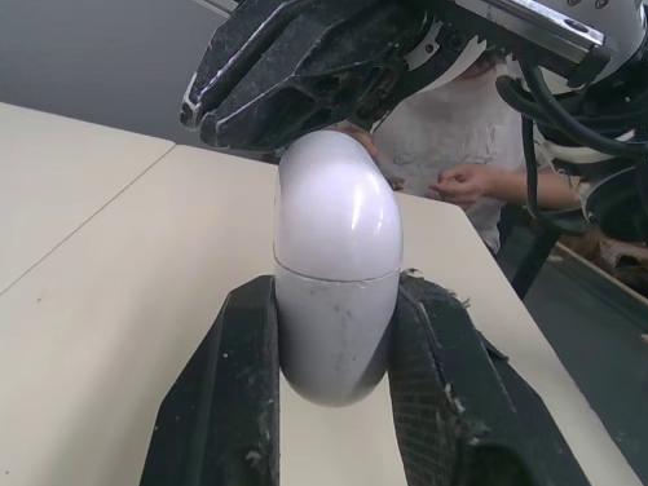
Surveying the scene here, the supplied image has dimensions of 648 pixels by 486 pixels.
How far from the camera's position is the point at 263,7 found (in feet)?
0.337

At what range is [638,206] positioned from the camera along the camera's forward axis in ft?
0.858

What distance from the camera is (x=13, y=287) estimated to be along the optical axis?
11.58 inches

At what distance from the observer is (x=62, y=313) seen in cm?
28.4

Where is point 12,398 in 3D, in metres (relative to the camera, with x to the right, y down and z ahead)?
(-0.143, 0.072, 0.221)

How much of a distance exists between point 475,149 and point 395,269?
910 millimetres

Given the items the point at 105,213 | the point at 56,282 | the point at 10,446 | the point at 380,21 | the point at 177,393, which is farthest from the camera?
the point at 105,213

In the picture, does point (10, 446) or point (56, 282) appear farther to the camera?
point (56, 282)

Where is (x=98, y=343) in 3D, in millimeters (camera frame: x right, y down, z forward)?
(-124, 55, 269)

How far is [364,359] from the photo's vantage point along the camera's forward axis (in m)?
0.081

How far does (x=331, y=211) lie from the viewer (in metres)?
0.078

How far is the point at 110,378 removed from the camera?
25.0 cm

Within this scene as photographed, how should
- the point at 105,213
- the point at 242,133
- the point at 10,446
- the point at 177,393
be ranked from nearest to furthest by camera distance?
the point at 177,393, the point at 242,133, the point at 10,446, the point at 105,213

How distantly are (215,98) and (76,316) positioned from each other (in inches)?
9.58

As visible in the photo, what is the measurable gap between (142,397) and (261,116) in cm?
19.7

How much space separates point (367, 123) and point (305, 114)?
4.5cm

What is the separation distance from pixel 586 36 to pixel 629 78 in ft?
0.493

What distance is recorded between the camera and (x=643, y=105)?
0.818ft

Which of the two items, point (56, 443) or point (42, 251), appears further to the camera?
point (42, 251)

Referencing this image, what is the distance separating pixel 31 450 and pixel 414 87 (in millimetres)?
205

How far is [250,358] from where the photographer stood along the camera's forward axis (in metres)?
0.067

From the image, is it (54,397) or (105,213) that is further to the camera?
(105,213)

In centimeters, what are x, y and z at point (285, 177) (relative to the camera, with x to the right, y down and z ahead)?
(-0.7, -1.1, 8.7)
